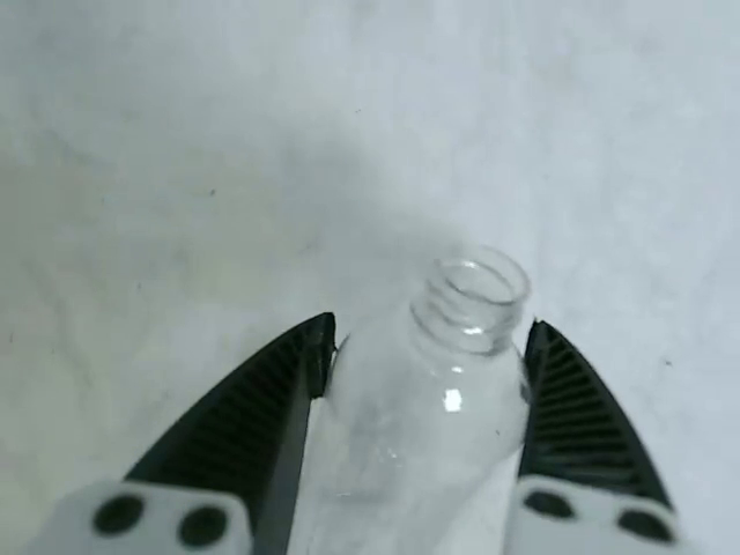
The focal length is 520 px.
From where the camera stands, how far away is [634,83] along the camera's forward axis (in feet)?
0.448

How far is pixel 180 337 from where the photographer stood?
15.7 centimetres

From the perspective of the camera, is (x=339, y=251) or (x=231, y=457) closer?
(x=231, y=457)

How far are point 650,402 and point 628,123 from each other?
86mm

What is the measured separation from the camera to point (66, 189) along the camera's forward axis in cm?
14.4

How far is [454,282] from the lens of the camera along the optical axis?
14.8cm

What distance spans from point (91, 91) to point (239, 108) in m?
0.039

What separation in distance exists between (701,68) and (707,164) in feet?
0.083

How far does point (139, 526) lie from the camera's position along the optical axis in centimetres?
6.9

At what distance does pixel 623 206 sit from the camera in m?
0.146

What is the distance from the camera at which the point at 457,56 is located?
0.441 feet

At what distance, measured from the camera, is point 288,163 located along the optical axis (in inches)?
5.61

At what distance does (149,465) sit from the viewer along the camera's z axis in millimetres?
82

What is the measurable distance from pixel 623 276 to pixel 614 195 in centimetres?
2.4

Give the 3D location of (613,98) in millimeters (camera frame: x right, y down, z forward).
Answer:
(61, -47, 138)

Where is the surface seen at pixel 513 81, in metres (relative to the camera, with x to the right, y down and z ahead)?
(0.034, -0.051, 0.136)

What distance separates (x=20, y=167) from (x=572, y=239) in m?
0.155

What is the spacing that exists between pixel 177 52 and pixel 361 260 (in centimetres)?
7.2

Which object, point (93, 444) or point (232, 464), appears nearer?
point (232, 464)

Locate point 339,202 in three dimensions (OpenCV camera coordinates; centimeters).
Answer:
(-1.2, -2.1, 14.6)

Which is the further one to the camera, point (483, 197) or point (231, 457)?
point (483, 197)
